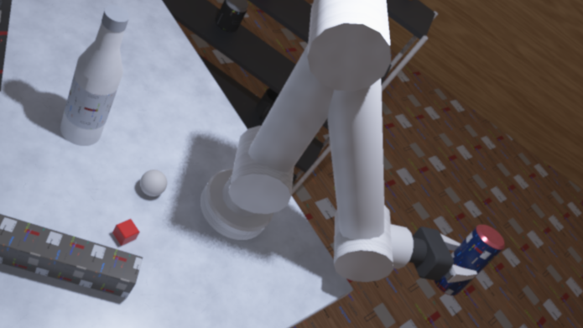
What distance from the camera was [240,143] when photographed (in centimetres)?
77.4

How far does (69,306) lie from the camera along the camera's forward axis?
0.63 metres

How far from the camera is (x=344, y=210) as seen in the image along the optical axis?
2.444 feet

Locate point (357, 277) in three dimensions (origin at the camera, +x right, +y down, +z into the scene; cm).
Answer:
(10.2, 17.5, 81.0)

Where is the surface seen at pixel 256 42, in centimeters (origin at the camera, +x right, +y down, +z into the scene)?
(-11.2, -38.7, 167.1)

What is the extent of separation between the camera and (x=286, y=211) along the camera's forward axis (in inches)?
35.35

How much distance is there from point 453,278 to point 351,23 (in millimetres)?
497

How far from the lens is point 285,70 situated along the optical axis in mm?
1658

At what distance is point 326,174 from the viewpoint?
2090 mm

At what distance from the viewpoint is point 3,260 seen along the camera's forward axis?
2.027 ft

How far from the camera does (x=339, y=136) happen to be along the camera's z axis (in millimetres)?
654

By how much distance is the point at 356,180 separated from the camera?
2.273 feet

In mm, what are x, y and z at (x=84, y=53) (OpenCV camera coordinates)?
(-271, -145, 680)

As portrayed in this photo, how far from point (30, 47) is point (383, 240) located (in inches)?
25.20

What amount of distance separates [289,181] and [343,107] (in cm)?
16.0
